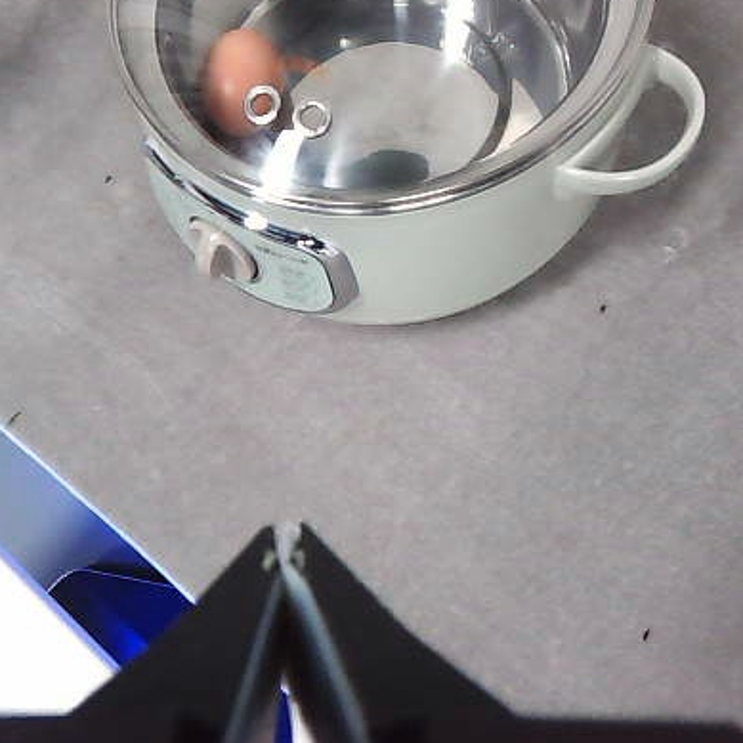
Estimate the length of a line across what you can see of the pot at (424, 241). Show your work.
Actual size ≈ 23.2 cm
Edges: (146, 126), (703, 126)
Size in pixels = 703 − 146 = 557 px
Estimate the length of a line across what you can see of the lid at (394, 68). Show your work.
Actual size ≈ 21.7 cm
Edges: (125, 68), (629, 68)
Size in pixels = 629 − 125 = 504 px
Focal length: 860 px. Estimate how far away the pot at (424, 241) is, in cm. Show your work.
Depth = focal length × actual size ÷ size in pixels = 860 × 23.2 ÷ 557 = 35.8 cm
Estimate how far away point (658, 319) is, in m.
0.450
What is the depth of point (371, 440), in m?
0.455
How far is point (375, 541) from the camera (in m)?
0.437
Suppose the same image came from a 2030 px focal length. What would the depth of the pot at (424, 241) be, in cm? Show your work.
Depth = focal length × actual size ÷ size in pixels = 2030 × 23.2 ÷ 557 = 84.6 cm
